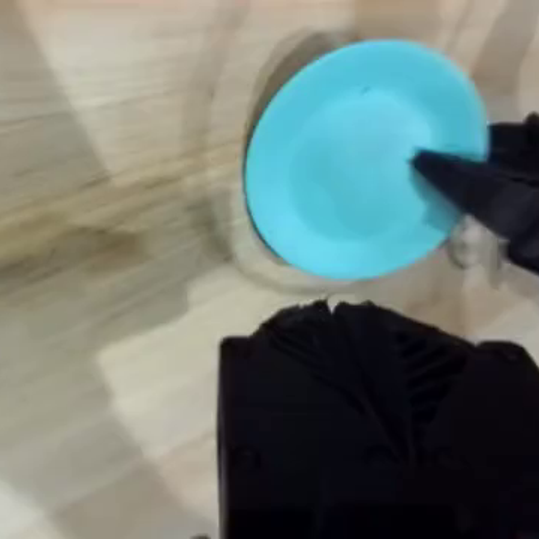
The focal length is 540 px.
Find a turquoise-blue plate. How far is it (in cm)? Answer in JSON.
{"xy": [352, 217], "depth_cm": 28.4}
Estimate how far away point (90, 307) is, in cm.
24.2
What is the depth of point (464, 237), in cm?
38.7
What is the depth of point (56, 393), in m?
0.25
